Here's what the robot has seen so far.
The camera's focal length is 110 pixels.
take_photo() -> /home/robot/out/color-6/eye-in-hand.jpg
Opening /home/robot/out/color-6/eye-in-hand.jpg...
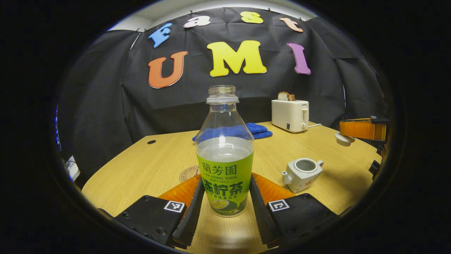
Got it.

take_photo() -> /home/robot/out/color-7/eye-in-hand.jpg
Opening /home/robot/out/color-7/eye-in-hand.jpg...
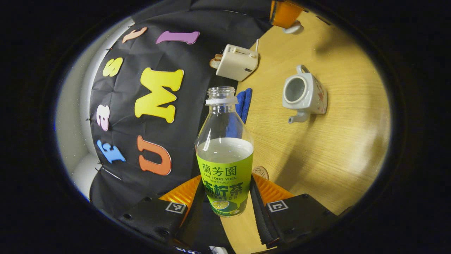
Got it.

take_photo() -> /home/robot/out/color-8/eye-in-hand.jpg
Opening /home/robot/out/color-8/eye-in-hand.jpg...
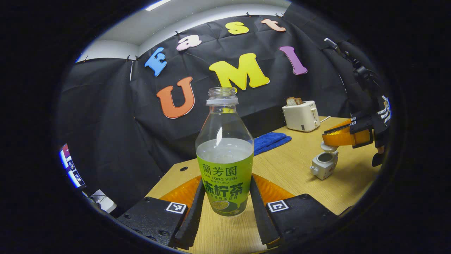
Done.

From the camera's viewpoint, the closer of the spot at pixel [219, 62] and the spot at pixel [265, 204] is the spot at pixel [265, 204].
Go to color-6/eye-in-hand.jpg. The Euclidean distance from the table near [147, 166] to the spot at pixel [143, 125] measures 498 millimetres.
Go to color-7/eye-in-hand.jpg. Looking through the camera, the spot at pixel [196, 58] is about 514 millimetres away.
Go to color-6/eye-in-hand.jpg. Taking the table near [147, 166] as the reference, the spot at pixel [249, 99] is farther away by 319 millimetres.
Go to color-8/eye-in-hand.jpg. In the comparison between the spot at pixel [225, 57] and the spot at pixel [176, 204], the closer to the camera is the spot at pixel [176, 204].
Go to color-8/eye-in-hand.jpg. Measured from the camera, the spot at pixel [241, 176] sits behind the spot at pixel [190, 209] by 27 millimetres.
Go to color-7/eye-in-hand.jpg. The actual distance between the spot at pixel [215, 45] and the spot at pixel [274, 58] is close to 471 millimetres.
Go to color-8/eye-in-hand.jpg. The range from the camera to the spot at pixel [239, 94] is 640 millimetres.
